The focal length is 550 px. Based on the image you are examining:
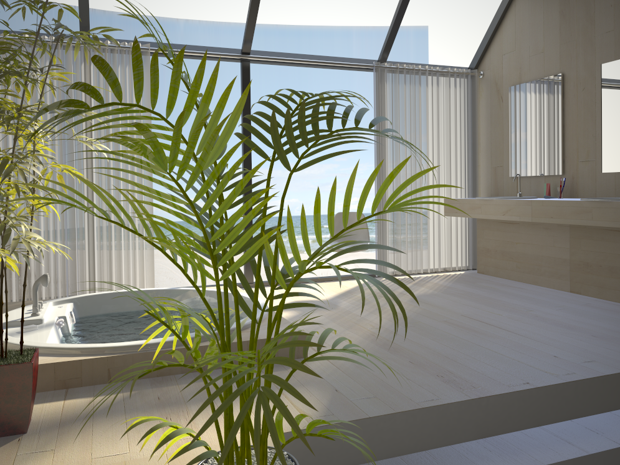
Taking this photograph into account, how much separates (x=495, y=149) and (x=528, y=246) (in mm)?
1106

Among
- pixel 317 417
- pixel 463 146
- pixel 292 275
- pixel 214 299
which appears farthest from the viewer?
pixel 463 146

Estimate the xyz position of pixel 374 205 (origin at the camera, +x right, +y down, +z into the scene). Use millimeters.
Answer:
(143, -60, 1217)

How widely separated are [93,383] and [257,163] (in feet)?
42.8

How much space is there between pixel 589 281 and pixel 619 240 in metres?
0.43

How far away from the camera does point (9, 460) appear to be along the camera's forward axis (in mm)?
1863

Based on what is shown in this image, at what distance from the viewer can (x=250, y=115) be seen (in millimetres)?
1403

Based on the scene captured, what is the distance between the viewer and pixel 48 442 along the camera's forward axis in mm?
1987

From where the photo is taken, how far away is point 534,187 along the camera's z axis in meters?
5.06

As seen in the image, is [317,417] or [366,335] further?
[366,335]

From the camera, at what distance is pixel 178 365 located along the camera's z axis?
1186 millimetres

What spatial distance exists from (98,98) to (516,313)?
3554mm

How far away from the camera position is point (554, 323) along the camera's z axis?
3552 millimetres

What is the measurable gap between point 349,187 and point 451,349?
2095 mm

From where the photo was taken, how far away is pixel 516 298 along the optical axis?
4.38 metres

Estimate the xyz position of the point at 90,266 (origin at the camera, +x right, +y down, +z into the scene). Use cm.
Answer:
(-177, 27, 449)

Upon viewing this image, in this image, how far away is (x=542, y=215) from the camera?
14.0 feet

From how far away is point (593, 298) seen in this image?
431cm

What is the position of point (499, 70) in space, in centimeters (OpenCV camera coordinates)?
(189, -162, 541)

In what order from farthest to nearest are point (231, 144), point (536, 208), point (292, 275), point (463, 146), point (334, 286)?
point (231, 144)
point (463, 146)
point (334, 286)
point (536, 208)
point (292, 275)

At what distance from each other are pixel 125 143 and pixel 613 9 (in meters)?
4.51

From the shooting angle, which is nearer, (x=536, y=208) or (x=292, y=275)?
(x=292, y=275)

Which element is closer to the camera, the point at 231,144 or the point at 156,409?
the point at 156,409
